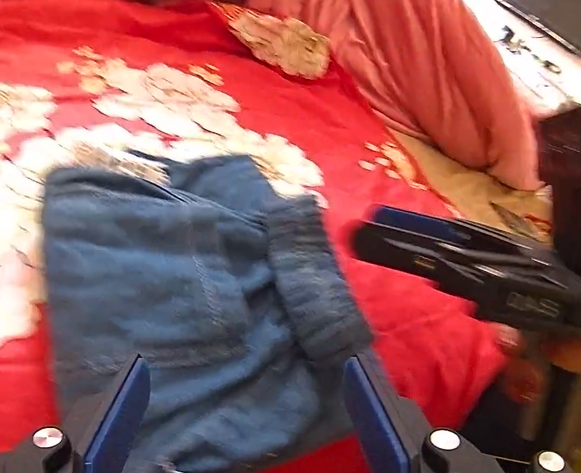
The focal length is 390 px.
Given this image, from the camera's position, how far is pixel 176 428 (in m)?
0.130

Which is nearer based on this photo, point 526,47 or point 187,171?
point 187,171

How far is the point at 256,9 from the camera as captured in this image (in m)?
0.591

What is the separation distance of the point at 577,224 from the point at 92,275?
24.0cm

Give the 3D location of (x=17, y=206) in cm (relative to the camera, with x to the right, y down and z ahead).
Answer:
(-18.0, -2.4, 21.3)

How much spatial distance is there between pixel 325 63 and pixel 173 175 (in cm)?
42.9

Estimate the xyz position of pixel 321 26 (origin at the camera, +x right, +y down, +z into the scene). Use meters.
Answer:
(0.066, -0.386, 0.643)

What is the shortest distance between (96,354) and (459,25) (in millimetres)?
688

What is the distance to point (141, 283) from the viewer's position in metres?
0.166

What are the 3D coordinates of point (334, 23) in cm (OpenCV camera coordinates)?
(9.2, -39.5, 64.7)

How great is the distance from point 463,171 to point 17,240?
733mm

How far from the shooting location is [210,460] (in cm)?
12.7

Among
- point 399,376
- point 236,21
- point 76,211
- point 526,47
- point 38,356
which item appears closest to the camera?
point 38,356

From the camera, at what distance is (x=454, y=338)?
12.16 inches

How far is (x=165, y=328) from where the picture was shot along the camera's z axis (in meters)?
0.154

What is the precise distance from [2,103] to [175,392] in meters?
0.335

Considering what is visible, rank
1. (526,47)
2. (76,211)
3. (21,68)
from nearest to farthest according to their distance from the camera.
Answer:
1. (76,211)
2. (21,68)
3. (526,47)

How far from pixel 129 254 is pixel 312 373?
10.5cm

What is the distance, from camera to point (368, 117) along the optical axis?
611 mm

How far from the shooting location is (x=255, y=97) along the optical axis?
497mm

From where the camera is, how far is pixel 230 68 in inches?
21.12

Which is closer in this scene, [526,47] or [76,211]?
[76,211]

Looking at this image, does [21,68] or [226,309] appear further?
[21,68]
